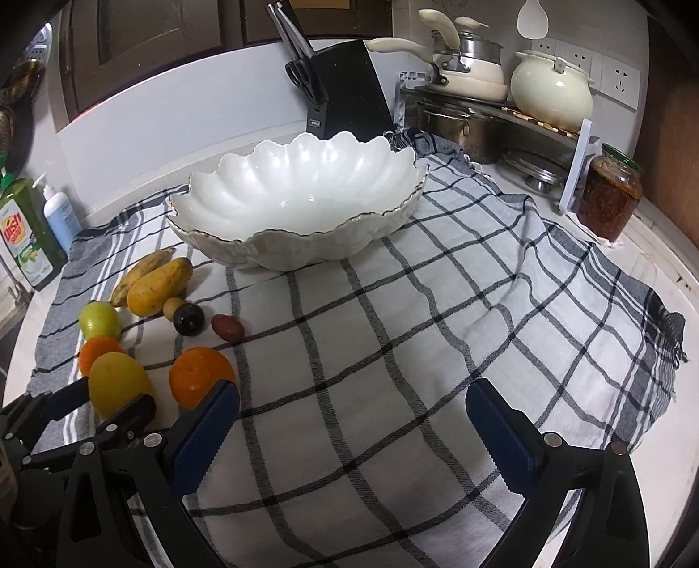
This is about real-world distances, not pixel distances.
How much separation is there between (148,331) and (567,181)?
1.836ft

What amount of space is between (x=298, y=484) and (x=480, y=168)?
0.528 metres

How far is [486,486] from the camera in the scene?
0.381 ft

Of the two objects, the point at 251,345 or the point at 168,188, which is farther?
the point at 168,188

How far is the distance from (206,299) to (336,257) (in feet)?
0.426

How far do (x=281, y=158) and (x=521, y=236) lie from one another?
348 millimetres

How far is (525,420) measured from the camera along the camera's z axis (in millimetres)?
68

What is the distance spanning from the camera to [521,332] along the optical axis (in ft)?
0.641

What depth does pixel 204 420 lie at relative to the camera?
7.5 centimetres

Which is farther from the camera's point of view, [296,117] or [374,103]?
[296,117]

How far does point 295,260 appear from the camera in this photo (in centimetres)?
21.4

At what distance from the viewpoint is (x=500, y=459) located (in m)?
0.067

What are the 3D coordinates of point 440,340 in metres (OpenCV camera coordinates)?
(0.068, 0.041, 0.196)

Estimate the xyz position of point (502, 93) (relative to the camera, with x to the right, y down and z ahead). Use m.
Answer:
(0.291, -0.374, 0.377)

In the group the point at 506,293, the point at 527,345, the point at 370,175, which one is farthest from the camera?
the point at 370,175

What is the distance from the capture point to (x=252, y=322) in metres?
0.215

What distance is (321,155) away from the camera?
377 millimetres

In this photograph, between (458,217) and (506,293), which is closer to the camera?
(506,293)

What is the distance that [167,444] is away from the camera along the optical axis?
5.9cm

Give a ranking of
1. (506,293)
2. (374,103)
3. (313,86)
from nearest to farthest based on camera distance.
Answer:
(506,293), (313,86), (374,103)

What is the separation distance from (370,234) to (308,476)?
17.8 cm

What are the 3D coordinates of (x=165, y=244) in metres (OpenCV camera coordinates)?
(-0.249, -0.057, 0.313)

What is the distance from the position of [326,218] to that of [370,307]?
0.142 m
